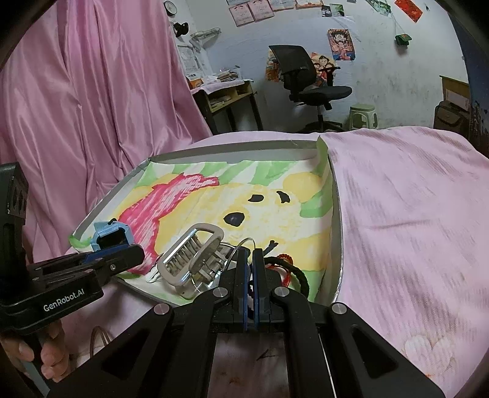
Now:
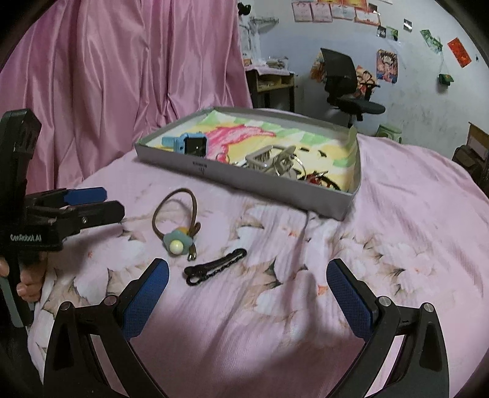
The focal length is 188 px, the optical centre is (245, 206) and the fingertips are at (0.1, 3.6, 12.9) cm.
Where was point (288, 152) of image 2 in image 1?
[215, 240]
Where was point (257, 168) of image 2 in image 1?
[170, 285]
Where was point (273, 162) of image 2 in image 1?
[190, 269]
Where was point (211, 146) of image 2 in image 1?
[142, 224]
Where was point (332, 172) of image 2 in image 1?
[299, 234]
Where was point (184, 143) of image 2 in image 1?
[98, 245]
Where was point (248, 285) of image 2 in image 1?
out of view
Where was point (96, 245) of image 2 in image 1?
out of view
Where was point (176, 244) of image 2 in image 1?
out of view
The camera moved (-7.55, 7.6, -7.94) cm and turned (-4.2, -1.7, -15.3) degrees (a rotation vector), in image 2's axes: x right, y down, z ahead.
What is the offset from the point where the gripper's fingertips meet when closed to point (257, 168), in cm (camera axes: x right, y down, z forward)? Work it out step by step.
Match in image 1: (170, 285)
Lens distortion: too large to triangulate
Estimated depth ≈ 20.7 cm
Right of the camera = (x - centre x) * depth / focal length = (257 - 245) * 20.7 / 188 = 1.3 cm
Down from the camera = (y - centre y) * depth / focal length = (168 - 206) * 20.7 / 188 = -4.2 cm
Offset = (right, down, depth) - fingertips = (1.3, -4.2, 20.7) - (0.1, 3.6, 12.9) = (1.2, -7.8, 7.8) cm
Would the fingertips close on that exact spot? no
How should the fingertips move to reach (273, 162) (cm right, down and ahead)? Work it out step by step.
Match in image 1: (190, 269)
Lens distortion: small
With the camera's turn undone = (190, 269) rotated by (4.2, 1.7, 15.3) degrees = (184, 238)
Parallax in x = 184 - 273 = -89 px
Pixels from centre = 184 - 245 = -61 px
Depth = (focal length * move right - pixels from centre * move ahead) / parallax = (188 * (-7.55) - (-61) * (-7.94)) / (-89) = (-1419.4 - 484.34) / (-89) = -1903.74 / (-89) = 21.4 cm
Right of the camera = (x - centre x) * depth / focal length = (273 - 245) * 21.4 / 188 = 3.2 cm
Down from the camera = (y - centre y) * depth / focal length = (162 - 206) * 21.4 / 188 = -5.0 cm
Offset = (right, down, depth) - fingertips = (3.2, -5.0, 21.4) - (0.1, 3.6, 12.9) = (3.1, -8.6, 8.5) cm
Would the fingertips close on that exact spot? no
